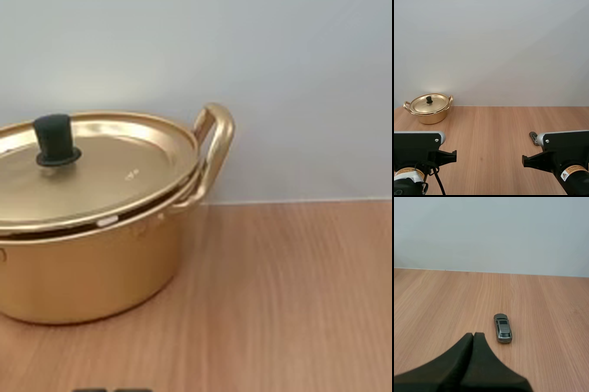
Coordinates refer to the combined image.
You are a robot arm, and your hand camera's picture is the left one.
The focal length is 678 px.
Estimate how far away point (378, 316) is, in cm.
36.5
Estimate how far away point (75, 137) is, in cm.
44.6
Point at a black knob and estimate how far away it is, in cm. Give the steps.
Location: (56, 142)
Endpoints: (56, 114), (58, 166)
Apparent size = √((58 - 56)² + (166 - 114)²) = 52 px
Actual size ≈ 3.0 cm
Depth = focal length · actual size / apparent size = 678 · 3.0 / 52 = 39.1 cm
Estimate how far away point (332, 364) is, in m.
0.34
